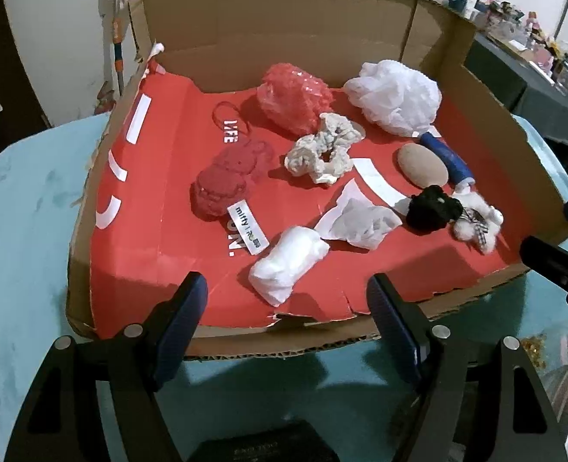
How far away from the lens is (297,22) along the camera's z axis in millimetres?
204

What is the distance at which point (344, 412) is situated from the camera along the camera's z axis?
0.437 ft

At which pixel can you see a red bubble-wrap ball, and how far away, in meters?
[294, 103], 0.197 meters

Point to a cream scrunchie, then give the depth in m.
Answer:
(322, 151), 0.204 m

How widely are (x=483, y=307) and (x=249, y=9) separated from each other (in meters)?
0.337

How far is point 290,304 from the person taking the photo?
0.158 metres

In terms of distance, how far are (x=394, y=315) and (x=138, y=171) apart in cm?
18.3

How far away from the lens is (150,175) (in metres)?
0.175

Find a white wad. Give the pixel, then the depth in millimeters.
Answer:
(287, 264), 152 millimeters

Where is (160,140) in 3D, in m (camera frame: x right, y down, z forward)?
(-0.101, -0.072, 0.192)

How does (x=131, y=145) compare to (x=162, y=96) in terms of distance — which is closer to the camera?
(x=131, y=145)

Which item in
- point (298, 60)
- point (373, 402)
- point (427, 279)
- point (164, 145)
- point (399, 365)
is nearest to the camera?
point (399, 365)

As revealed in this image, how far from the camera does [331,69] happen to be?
0.848 feet

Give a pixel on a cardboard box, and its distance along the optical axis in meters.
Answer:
(244, 18), 0.193 meters

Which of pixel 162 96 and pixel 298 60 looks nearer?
pixel 162 96

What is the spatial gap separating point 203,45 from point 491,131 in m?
0.319

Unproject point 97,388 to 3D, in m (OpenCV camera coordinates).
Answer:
(-0.124, 0.110, 0.123)

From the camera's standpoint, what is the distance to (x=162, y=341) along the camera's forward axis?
0.072m

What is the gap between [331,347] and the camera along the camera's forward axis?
11.6 cm

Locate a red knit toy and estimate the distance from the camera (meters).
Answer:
[223, 182], 0.169 meters

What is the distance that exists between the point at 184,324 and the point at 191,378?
78 millimetres

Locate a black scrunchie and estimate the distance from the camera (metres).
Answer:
(432, 208), 0.169 metres

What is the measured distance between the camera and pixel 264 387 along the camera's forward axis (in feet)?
0.458
